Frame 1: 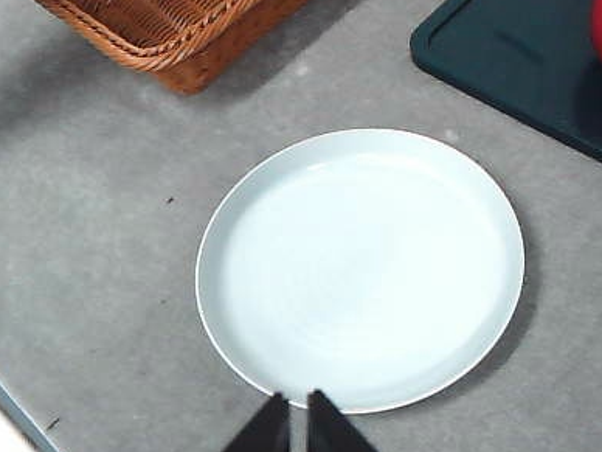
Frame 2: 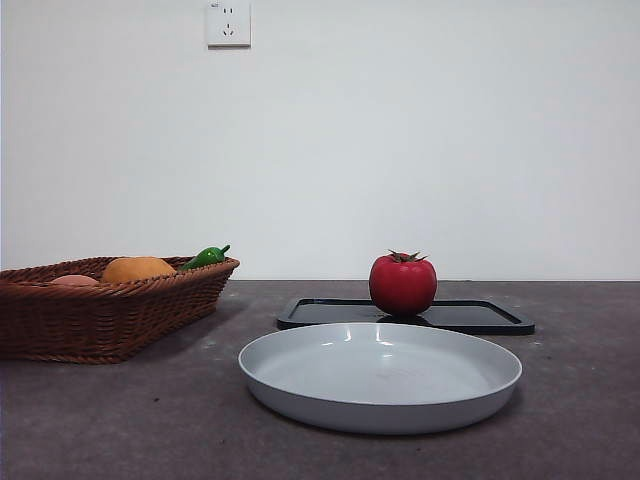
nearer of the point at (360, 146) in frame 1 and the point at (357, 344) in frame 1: the point at (357, 344) in frame 1
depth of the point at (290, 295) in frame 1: 16 in
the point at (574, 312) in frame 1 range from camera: 15 in
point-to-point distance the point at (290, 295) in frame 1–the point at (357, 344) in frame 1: 2 in
